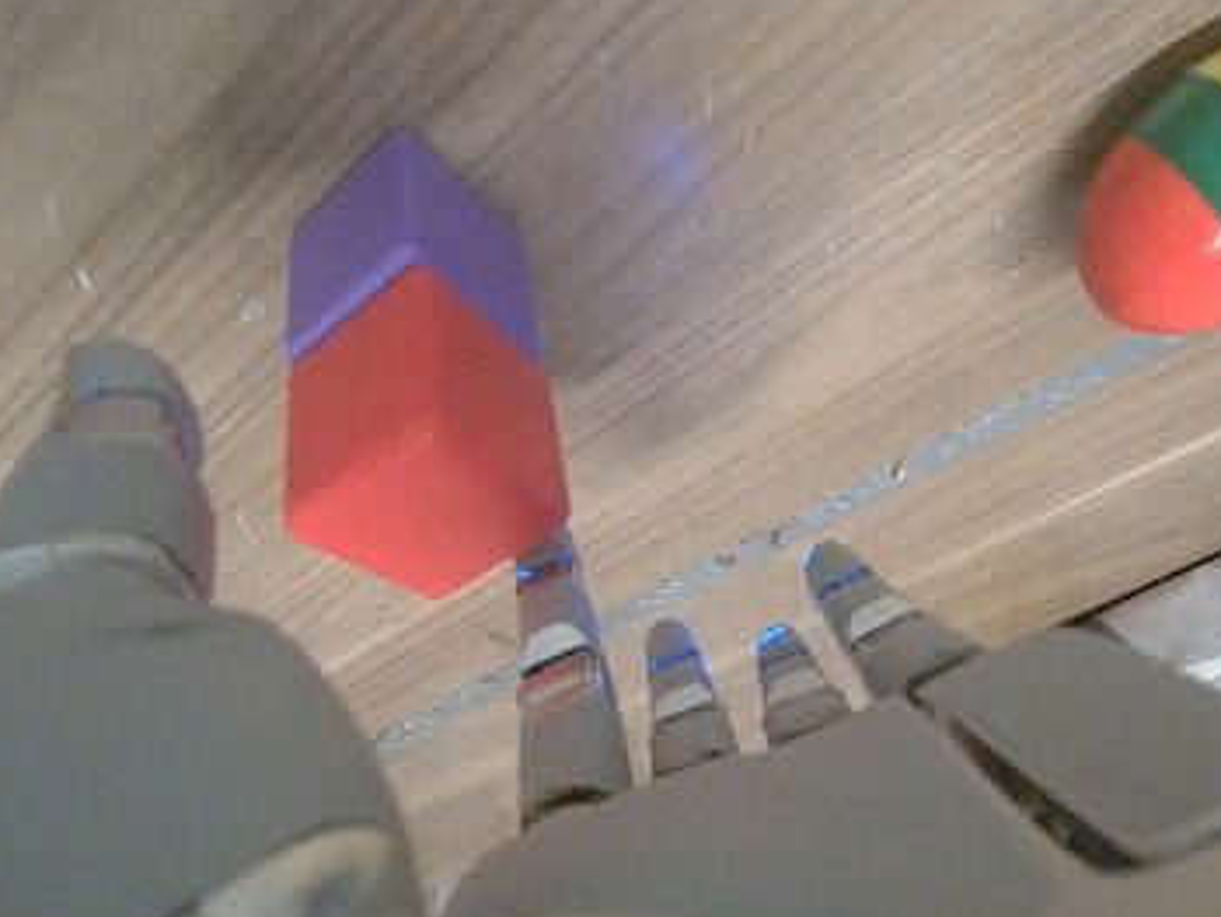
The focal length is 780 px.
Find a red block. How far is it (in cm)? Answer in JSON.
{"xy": [423, 437], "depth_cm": 13.6}
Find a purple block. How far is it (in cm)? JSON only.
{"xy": [409, 259], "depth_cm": 15.4}
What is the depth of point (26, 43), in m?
0.15
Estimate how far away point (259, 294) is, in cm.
20.1
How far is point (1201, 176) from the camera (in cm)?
18.2
